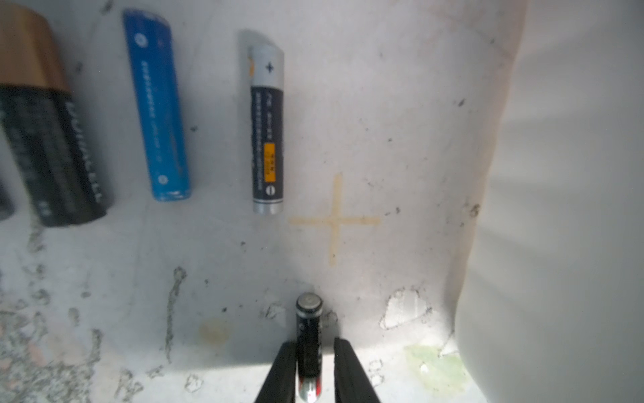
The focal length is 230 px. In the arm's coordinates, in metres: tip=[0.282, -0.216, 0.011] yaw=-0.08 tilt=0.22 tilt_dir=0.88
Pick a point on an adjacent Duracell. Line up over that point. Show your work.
Adjacent Duracell: pixel (50, 171)
Spot straight below the gripper: (316, 338)
Offset right in the picture: about -0.069 m
Offset up in the picture: about 0.068 m
Picture right, in the arm's axes = (cos(yaw), sin(yaw)) = (cos(-0.08), sin(-0.08)) = (0.997, -0.080)
Picture up, in the arm's axes = (-sin(yaw), cos(yaw)) = (0.080, 0.997)
Move = offset right * picture right + offset up * picture up = -0.069 * (0.997, -0.080) + 0.068 * (0.080, 0.997) = (-0.063, 0.073) m
New position = tip + move = (0.282, -0.216) + (-0.063, 0.073) = (0.219, -0.143) m
Distance to move = sqrt((-0.063)^2 + 0.073^2) = 0.096 m
Lined up before the move (within 0.02 m)? 0.096 >= 0.02, so no
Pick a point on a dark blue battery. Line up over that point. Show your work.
Dark blue battery: pixel (148, 37)
Spot straight below the gripper: (316, 338)
Offset right in the picture: about -0.041 m
Offset up in the picture: about 0.097 m
Picture right, in the arm's axes = (cos(yaw), sin(yaw)) = (cos(-0.08), sin(-0.08)) = (0.997, -0.080)
Picture up, in the arm's axes = (-sin(yaw), cos(yaw)) = (0.080, 0.997)
Move = offset right * picture right + offset up * picture up = -0.041 * (0.997, -0.080) + 0.097 * (0.080, 0.997) = (-0.033, 0.100) m
New position = tip + move = (0.282, -0.216) + (-0.033, 0.100) = (0.249, -0.116) m
Distance to move = sqrt((-0.033)^2 + 0.100^2) = 0.105 m
Lined up before the move (within 0.02 m)? 0.105 >= 0.02, so no
